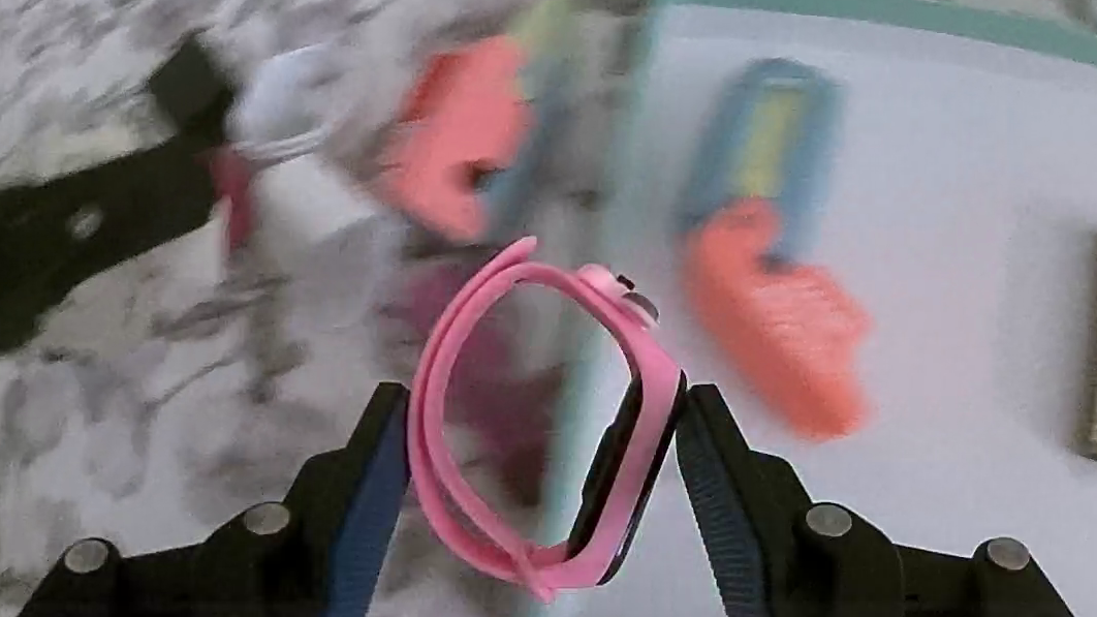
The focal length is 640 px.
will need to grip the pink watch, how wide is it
4.8 cm.

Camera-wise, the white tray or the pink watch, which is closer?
The pink watch.

